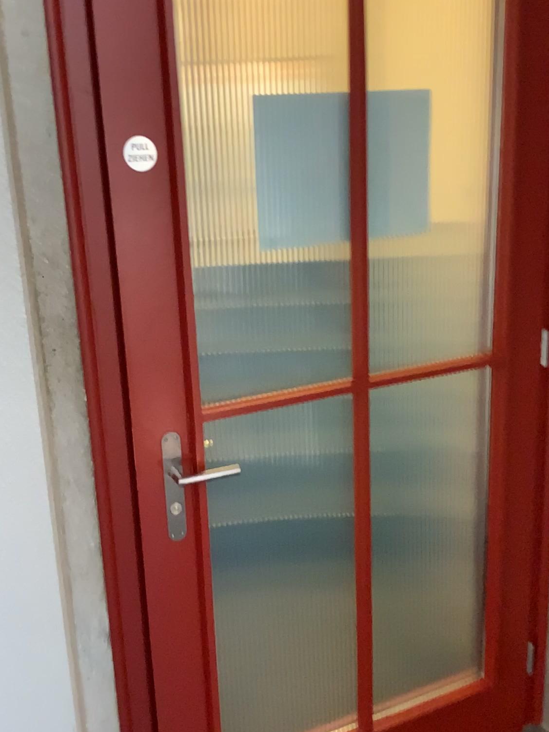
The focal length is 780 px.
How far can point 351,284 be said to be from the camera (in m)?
1.59

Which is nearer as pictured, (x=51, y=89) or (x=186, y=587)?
(x=51, y=89)

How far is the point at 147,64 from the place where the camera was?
1.33 meters

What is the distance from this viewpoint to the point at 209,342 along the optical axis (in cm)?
153

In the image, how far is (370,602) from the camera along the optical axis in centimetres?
187

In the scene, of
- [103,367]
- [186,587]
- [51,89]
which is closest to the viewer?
[51,89]

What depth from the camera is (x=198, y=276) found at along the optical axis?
1515mm

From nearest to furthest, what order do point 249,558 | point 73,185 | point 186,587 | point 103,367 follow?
point 73,185 → point 103,367 → point 186,587 → point 249,558

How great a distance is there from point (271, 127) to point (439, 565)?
45.0 inches

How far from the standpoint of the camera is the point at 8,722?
144cm

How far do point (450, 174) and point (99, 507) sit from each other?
3.39ft

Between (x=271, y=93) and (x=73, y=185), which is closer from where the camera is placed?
(x=73, y=185)

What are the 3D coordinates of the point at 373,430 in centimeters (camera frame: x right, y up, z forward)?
(22, -15, 176)

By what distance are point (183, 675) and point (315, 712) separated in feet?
1.32

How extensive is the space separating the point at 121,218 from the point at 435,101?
0.75 m

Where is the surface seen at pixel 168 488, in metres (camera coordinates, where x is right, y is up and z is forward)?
(-0.21, -0.24, 1.53)

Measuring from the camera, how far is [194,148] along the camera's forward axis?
1477 mm

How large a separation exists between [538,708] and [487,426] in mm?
874

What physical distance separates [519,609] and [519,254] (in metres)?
0.95

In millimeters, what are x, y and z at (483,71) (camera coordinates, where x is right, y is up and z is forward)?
(457, 644, 1698)

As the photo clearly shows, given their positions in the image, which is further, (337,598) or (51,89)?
(337,598)

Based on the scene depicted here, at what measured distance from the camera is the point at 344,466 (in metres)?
1.71

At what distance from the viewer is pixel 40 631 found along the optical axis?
143 cm
